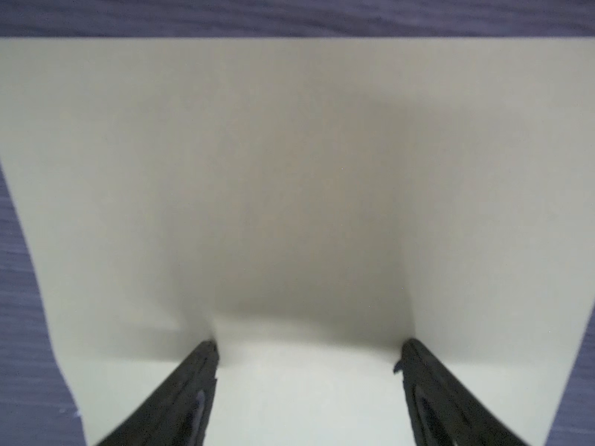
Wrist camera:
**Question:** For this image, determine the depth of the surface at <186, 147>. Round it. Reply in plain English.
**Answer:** Estimated at 7 cm.

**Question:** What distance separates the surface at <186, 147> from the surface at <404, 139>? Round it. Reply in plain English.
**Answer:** About 6 cm, straight-line.

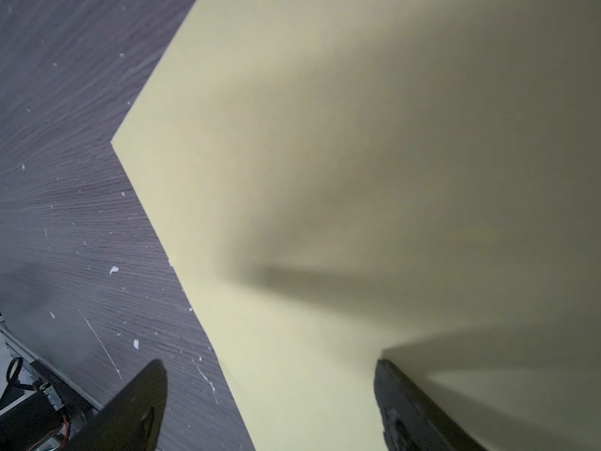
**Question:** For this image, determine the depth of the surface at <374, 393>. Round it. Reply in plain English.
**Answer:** Estimated at 10 cm.

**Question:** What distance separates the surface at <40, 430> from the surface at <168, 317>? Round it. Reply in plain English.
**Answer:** About 36 cm, straight-line.

